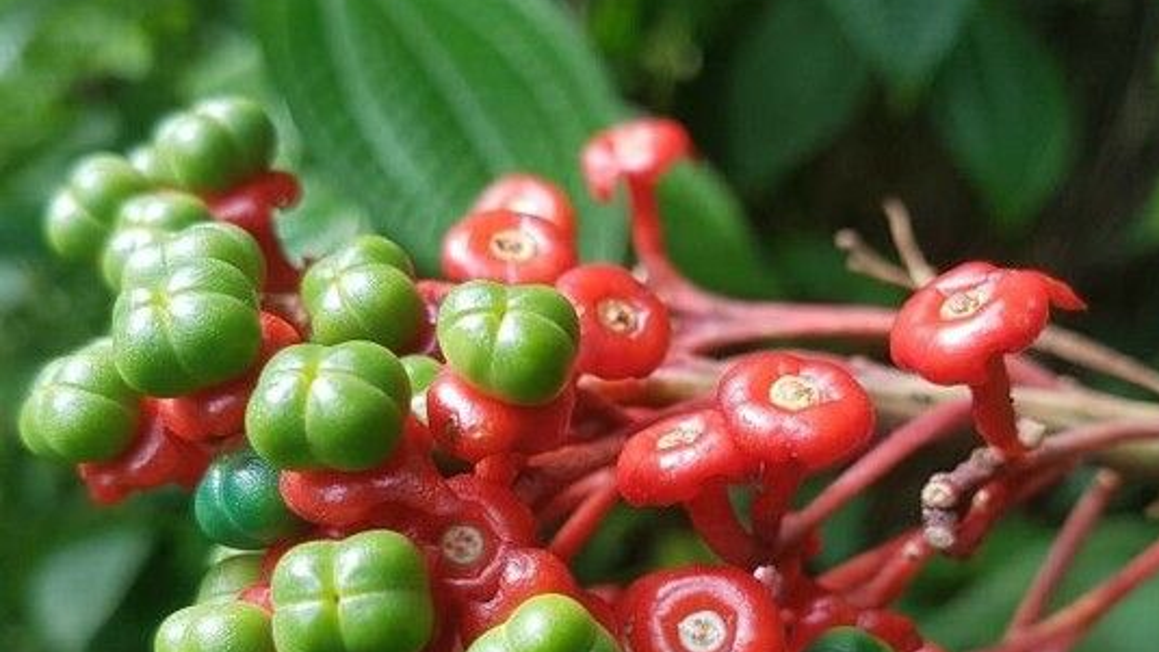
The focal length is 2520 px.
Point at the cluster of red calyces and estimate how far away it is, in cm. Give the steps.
Position in the image: (510, 475)
Edge pixels: (42, 388), (1073, 640)
Size in pixels = √((1073 − 42)² + (640 − 388)²) = 1061 px
Actual size ≈ 6.9 cm
Distance = focal length × actual size ÷ size in pixels = 2520 × 6.9 ÷ 1061 = 16.4 cm
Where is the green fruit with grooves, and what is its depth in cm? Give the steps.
Position in the image: (330, 408)
Edge pixels: (245, 423), (410, 390)
Size in pixels = √((410 − 245)² + (423 − 390)²) = 168 px
Actual size ≈ 1.0 cm
Distance = focal length × actual size ÷ size in pixels = 2520 × 1.0 ÷ 168 = 15.0 cm
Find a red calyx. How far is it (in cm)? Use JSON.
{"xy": [369, 488], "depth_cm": 15.7}
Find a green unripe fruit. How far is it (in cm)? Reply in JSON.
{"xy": [352, 603], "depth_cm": 15.1}
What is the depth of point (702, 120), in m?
0.353
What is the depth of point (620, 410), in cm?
17.7
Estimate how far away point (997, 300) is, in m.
0.162
